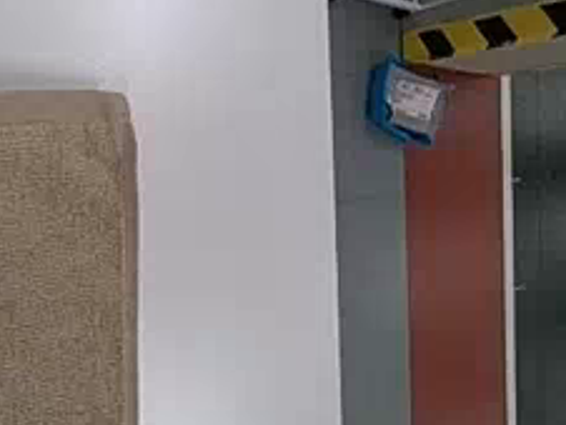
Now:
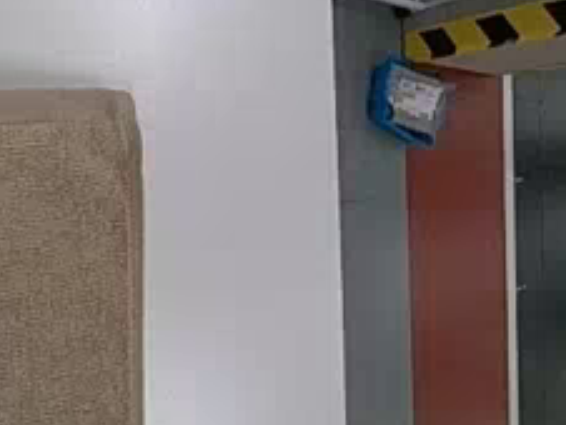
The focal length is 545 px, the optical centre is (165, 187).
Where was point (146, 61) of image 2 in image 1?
[142, 63]
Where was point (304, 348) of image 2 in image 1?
[300, 349]
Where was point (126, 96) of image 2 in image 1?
[121, 98]
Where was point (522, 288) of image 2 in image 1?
[520, 288]
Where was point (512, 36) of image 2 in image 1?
[510, 37]
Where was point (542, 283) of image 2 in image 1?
[540, 284]
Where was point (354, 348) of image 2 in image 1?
[352, 349]
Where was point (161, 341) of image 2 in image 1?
[157, 342]
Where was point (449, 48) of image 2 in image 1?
[447, 50]
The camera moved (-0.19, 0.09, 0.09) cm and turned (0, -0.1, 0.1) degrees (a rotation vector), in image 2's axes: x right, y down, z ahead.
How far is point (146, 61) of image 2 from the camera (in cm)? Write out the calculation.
Match in image 1: (142, 63)
Lens distortion: small
Corrected for the turn = (142, 63) rotated by (0, 0.1, -0.1) degrees = (143, 63)
Parallax in x = 143 - 146 = -3 px, too small to triangulate
Estimated depth ≈ 28.6 cm
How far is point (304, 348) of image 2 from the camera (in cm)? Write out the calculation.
Match in image 1: (300, 349)
Lens distortion: small
Corrected for the turn = (300, 349) rotated by (0, 0.1, -0.1) degrees = (301, 349)
Parallax in x = 301 - 304 = -3 px, too small to triangulate
Estimated depth ≈ 35.6 cm
